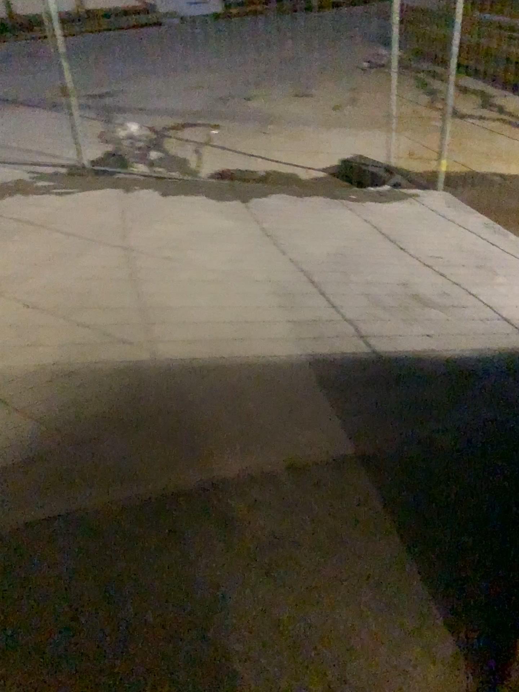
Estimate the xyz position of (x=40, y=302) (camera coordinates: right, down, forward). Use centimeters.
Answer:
(-124, -20, 327)

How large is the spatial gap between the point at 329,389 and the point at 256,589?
0.91 m

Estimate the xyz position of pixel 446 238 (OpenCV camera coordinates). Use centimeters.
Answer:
(113, -61, 346)

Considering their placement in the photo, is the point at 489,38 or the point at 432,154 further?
the point at 432,154

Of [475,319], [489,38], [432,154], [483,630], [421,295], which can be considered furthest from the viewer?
[432,154]

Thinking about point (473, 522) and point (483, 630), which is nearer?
point (483, 630)

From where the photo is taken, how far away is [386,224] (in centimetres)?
377

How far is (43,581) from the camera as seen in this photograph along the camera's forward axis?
1591 millimetres

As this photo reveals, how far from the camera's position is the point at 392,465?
1.86 metres

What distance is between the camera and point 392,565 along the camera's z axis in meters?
1.54

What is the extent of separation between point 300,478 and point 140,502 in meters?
0.51

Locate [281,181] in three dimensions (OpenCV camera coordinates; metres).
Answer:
(0.19, -1.30, 4.72)

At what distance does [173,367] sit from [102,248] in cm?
176

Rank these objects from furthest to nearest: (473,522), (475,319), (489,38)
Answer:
(489,38)
(475,319)
(473,522)

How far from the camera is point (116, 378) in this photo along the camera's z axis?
247 cm

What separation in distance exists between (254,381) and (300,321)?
20.3 inches

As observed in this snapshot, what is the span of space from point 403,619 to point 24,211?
15.0 ft

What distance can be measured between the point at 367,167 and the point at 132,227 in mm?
1830

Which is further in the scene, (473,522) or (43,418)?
(43,418)

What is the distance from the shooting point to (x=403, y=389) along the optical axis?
2.20m

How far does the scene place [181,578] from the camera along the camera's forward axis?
5.12 ft

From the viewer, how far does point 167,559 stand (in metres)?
1.62

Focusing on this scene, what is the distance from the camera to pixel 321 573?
1.53 metres
